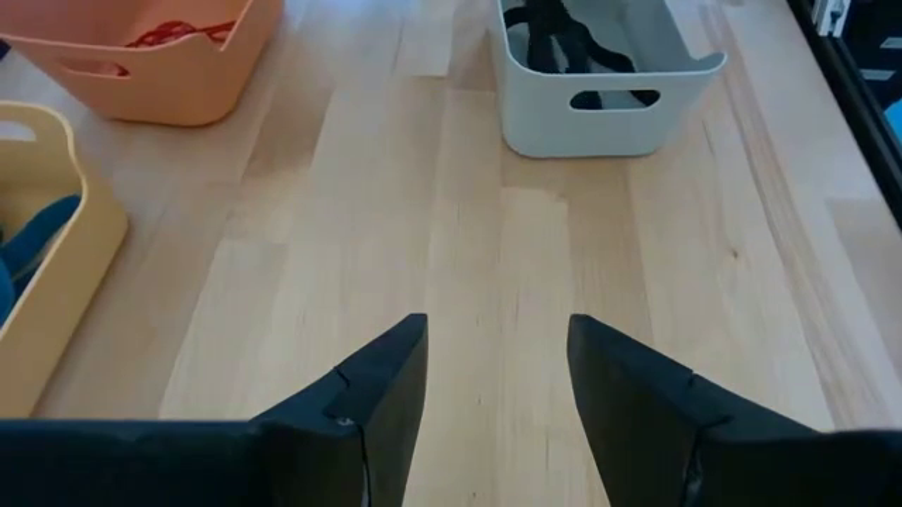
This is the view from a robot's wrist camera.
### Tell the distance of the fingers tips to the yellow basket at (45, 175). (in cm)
Around 33.7 cm to the yellow basket at (45, 175).

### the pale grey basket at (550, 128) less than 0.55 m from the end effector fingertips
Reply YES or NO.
YES

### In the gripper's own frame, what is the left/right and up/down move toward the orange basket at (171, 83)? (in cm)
Aligning the claw with the orange basket at (171, 83) in the gripper's frame takes 20.4 cm to the left and 6.2 cm up.

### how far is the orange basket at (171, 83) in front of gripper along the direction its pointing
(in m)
0.232 m ahead.

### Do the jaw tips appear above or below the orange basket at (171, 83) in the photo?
In the photo, the jaw tips are below the orange basket at (171, 83).

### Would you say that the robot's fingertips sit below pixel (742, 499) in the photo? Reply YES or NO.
NO.

